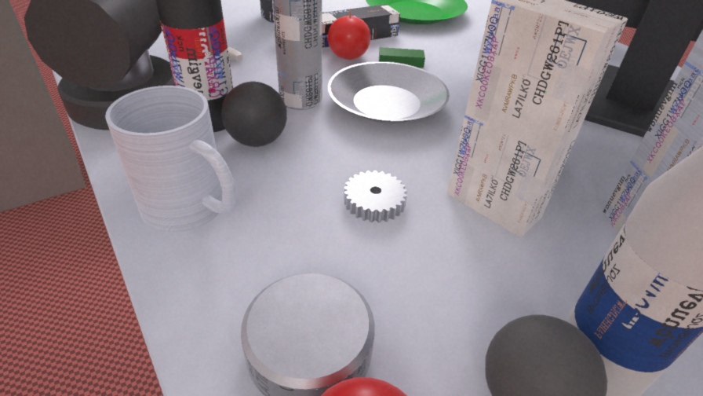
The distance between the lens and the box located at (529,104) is 340 millimeters.
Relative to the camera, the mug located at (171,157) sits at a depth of 344 millimeters.
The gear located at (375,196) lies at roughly 416 millimeters from the camera.
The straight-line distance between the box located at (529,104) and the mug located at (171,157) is 270 millimeters.
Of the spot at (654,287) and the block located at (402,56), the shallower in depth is the spot at (654,287).
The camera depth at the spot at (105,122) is 492 millimeters.
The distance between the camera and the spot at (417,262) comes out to 377 millimeters.
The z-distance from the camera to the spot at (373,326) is 293 millimeters.
